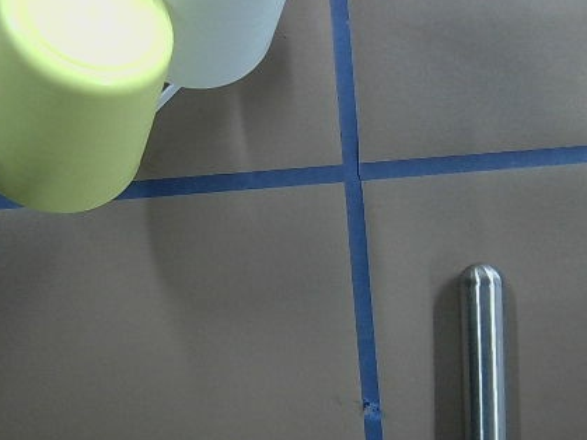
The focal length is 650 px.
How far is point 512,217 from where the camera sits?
373mm

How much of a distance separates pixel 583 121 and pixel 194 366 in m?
0.260

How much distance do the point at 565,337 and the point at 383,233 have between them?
0.120m

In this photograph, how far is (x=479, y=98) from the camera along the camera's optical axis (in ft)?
1.230

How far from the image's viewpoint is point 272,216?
0.363 metres

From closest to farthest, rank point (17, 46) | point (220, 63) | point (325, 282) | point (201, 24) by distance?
point (17, 46) → point (201, 24) → point (220, 63) → point (325, 282)

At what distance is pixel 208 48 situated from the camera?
0.254 meters

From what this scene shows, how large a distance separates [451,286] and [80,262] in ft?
0.679

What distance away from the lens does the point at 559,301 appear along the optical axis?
0.373 meters

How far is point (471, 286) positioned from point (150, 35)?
0.220 meters

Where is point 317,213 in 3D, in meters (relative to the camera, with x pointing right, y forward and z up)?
(0.013, 0.365, 0.003)

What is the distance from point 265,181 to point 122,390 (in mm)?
140

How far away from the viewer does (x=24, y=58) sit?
0.203 metres

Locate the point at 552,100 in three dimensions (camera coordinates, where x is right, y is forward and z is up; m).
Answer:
(0.147, 0.378, 0.068)

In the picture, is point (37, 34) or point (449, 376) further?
point (449, 376)

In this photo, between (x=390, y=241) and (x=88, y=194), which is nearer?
(x=88, y=194)

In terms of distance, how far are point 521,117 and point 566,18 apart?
62 millimetres

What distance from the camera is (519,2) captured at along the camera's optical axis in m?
0.379

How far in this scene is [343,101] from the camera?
0.369 metres

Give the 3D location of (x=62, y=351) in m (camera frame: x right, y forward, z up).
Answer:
(-0.127, 0.351, -0.072)

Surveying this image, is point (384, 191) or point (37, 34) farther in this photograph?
point (384, 191)

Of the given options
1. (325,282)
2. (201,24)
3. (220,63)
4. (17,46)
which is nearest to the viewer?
(17,46)

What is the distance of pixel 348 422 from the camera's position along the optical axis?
0.361 metres
